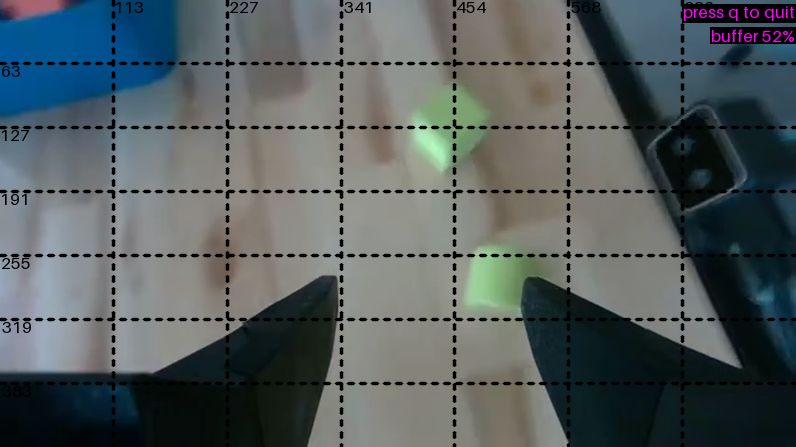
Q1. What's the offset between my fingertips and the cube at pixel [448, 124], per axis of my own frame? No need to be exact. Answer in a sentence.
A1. I can touch the cube at pixel [448, 124] with my fingertips by moving 15 millimetres right, 33 millimetres up and 124 millimetres forward.

